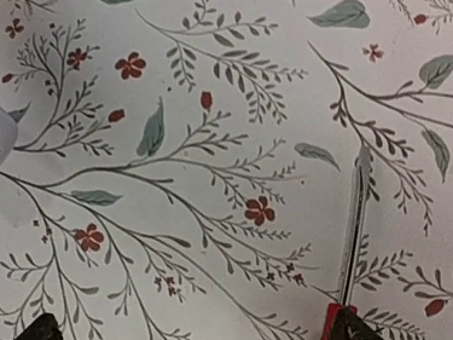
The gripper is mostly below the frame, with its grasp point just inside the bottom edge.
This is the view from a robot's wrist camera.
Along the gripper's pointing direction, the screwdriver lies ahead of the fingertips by 0.093 m.
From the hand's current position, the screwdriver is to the right.
